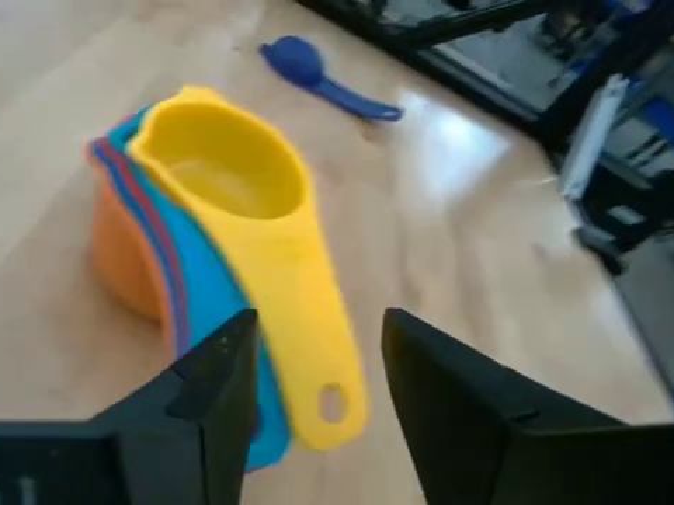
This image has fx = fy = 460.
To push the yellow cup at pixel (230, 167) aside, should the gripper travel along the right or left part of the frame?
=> left
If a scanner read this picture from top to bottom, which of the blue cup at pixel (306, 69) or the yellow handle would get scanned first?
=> the blue cup
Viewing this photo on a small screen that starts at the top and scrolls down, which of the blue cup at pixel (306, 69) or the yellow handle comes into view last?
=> the yellow handle
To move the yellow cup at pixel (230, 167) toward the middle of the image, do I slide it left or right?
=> right
